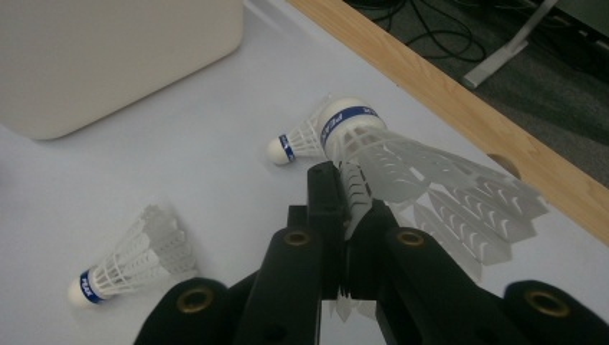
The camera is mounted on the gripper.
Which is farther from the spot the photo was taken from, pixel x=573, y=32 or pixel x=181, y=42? Pixel x=573, y=32.
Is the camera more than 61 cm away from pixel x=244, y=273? No.
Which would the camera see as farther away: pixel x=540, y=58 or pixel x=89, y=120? Pixel x=540, y=58.
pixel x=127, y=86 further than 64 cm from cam No.
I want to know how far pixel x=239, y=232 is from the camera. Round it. 27 cm.
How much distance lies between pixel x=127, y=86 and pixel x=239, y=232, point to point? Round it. 17 cm.
